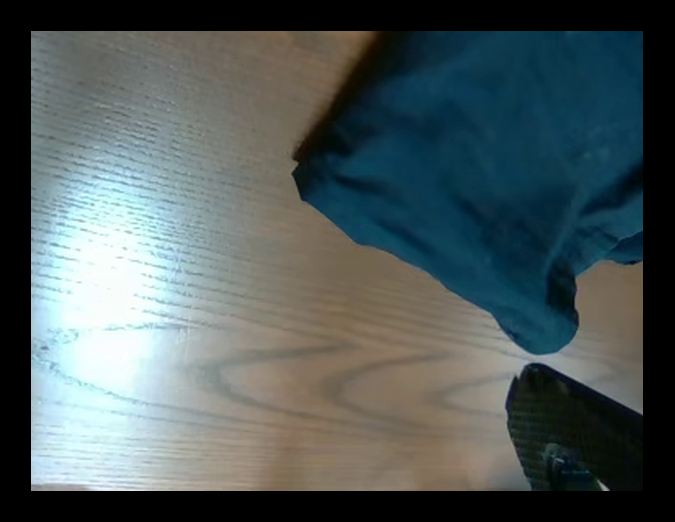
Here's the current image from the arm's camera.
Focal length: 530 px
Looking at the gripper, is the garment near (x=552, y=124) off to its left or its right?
I'm going with right.
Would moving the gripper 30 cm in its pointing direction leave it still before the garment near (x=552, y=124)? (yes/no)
no
